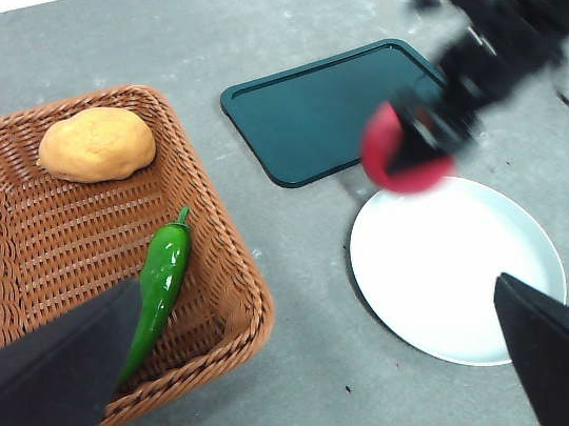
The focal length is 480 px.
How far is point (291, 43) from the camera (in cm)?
64.1
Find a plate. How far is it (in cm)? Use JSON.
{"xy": [458, 280], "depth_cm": 42.4}
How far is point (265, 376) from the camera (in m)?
0.361
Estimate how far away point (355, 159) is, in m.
0.506
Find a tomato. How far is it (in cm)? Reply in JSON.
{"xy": [378, 147], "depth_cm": 40.9}
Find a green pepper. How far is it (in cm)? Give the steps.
Position in the image: (160, 280)
Opposite edges: (131, 377), (182, 207)
Apparent size = sqrt((182 - 131)^2 + (377 - 207)^2) = 177 px
Actual size: about 13.4 cm
Depth = focal length * actual size / apparent size = 480 * 13.4 / 177 = 36.3 cm
